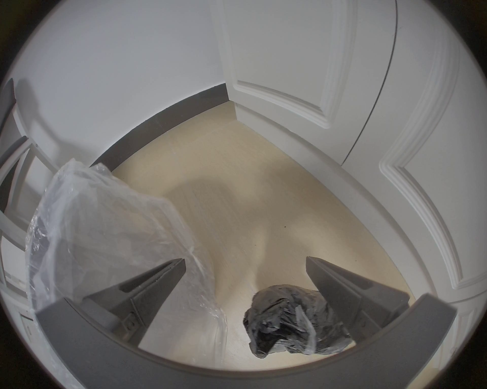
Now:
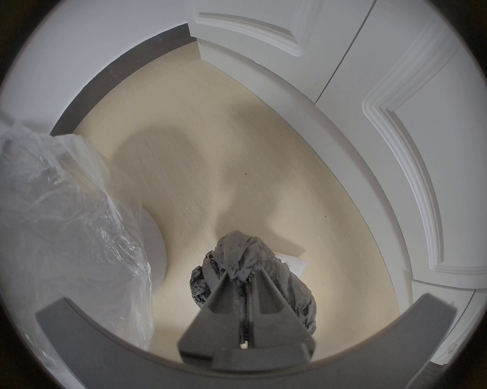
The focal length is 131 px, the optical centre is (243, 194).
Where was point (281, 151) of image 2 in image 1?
[314, 206]
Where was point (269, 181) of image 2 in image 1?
[305, 233]
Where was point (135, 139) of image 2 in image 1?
[183, 189]
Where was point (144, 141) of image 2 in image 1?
[193, 192]
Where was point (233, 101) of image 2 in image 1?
[270, 162]
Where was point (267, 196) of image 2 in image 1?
[304, 246]
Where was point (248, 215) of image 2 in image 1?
[288, 263]
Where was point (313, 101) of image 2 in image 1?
[340, 163]
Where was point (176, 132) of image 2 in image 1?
[222, 187]
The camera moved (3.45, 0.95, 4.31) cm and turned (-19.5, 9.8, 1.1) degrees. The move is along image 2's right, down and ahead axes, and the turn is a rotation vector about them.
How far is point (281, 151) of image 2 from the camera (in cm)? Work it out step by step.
In image 1: (314, 206)
Lens distortion: too large to triangulate
Depth by eye ~ 23.7 cm
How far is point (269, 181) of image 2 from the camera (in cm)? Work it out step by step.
In image 1: (305, 233)
Lens distortion: too large to triangulate
Depth by eye ~ 22.6 cm
